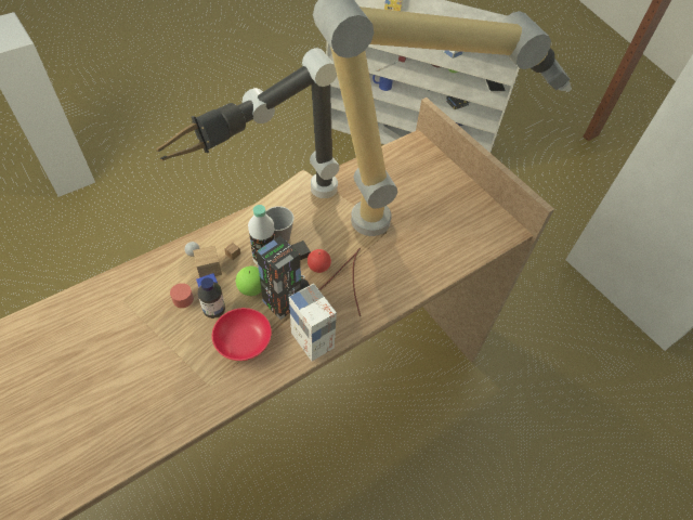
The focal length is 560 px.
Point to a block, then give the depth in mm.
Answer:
(207,261), 1432 mm

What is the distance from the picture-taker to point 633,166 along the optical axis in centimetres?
207.0

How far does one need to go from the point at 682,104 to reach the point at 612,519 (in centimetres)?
140.9

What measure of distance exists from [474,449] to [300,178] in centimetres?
117.4

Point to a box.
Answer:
[278, 275]

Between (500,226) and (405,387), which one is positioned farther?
(405,387)

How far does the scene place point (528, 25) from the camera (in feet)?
4.05

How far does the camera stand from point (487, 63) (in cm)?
253.0

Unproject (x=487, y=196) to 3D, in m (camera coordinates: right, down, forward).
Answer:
(0.425, -0.190, 1.697)

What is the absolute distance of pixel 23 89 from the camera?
221.7 centimetres

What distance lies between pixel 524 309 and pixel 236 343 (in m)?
1.48

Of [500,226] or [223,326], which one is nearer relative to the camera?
[223,326]

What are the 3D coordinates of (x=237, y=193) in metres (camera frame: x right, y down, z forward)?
(-0.528, -0.323, 2.736)

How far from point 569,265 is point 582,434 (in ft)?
2.60

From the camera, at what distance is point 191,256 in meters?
1.50

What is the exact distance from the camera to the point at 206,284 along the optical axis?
132.5cm

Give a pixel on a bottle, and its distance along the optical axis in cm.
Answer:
(260,230), 138.8 cm

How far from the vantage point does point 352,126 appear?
4.173ft

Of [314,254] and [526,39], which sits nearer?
[526,39]

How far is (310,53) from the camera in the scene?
4.310 ft
